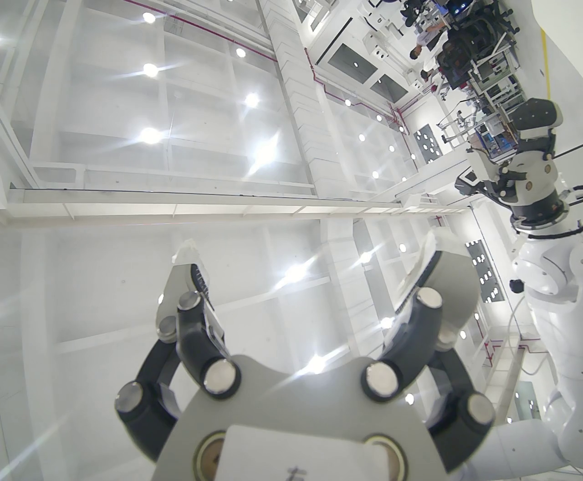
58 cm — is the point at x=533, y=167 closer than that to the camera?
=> Yes.
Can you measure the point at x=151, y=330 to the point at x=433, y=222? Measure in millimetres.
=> Approx. 6151 mm.
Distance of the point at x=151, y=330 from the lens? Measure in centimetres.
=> Approx. 184.0 cm.
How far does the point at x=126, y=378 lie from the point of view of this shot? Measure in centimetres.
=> Approx. 164.0 cm.
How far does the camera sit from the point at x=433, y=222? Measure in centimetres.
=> Approx. 551.3 cm.
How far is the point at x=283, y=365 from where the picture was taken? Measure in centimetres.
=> Approx. 239.0 cm.
